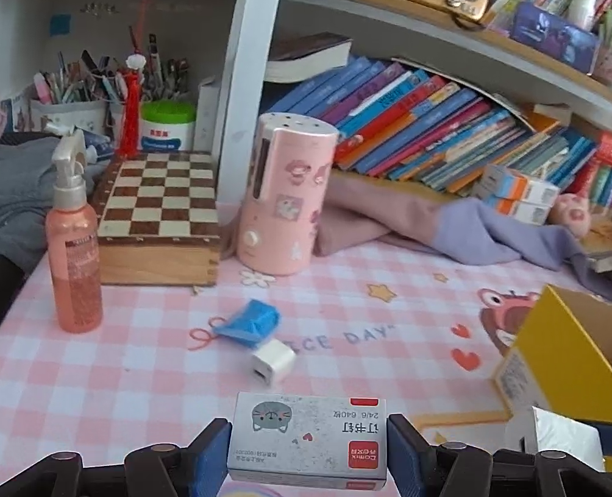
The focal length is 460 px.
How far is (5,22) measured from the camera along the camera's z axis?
547mm

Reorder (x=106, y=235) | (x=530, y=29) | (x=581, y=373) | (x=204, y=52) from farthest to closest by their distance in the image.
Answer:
1. (x=204, y=52)
2. (x=530, y=29)
3. (x=106, y=235)
4. (x=581, y=373)

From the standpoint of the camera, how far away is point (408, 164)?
731 millimetres

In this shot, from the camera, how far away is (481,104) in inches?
27.11

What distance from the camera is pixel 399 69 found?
655mm

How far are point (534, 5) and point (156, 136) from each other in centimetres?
61.0

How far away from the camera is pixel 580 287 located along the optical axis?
67.2 centimetres

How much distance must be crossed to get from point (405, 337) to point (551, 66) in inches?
19.28

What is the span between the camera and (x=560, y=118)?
0.776 m

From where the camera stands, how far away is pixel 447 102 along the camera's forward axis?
2.247 ft

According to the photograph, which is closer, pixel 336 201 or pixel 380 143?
pixel 336 201

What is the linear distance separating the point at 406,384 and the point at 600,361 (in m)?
0.174

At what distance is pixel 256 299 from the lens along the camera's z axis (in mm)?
453

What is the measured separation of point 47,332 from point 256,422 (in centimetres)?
29.9

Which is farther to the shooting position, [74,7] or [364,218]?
[74,7]

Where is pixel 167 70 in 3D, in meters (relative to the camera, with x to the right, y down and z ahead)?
(-0.240, -0.319, 0.733)

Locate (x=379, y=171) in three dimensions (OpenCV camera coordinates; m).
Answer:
(0.118, -0.127, 0.731)

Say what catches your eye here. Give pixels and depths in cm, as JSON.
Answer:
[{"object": "desk", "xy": [96, 372], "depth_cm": 32.5}, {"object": "staple box", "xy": [309, 439], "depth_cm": 13.2}]
